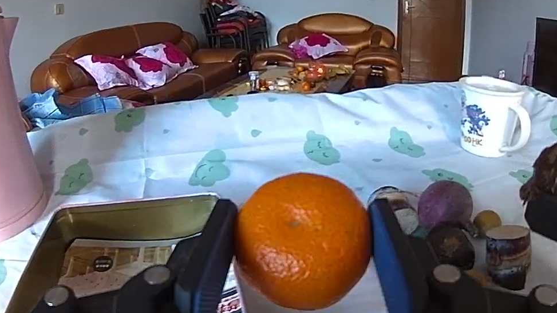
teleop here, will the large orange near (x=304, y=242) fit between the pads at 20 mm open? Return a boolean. false
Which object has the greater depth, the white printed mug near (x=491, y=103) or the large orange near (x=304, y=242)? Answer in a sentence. It's the white printed mug.
